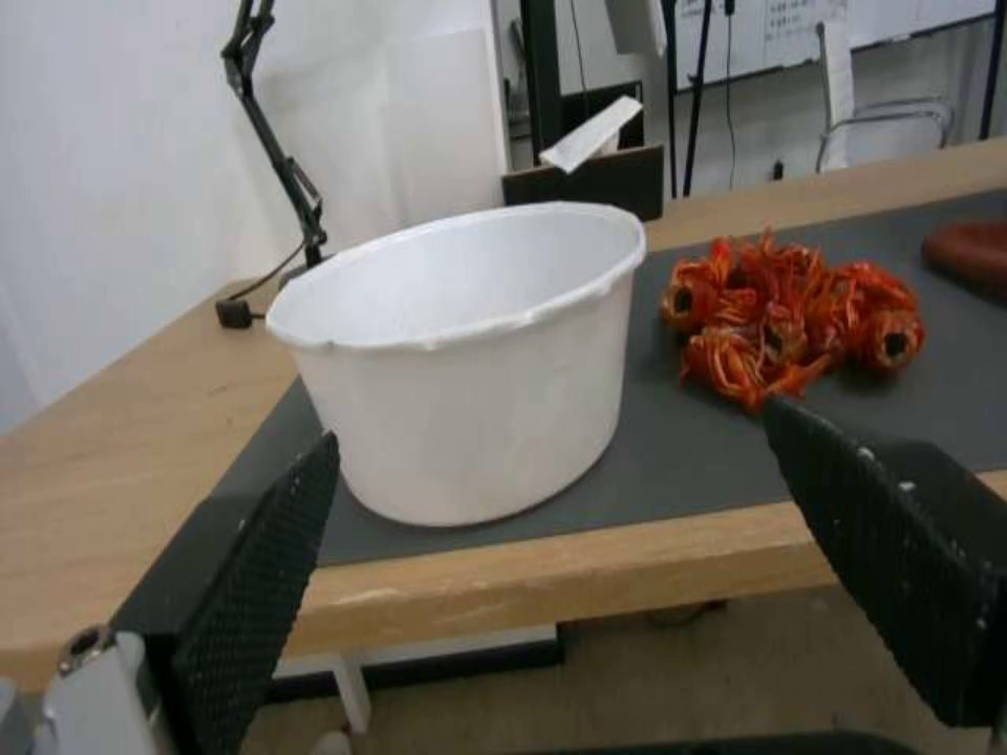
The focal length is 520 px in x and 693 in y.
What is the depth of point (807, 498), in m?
0.094
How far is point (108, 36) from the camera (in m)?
0.759
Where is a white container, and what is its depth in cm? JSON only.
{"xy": [459, 342], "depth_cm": 22.4}
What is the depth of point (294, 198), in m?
0.706
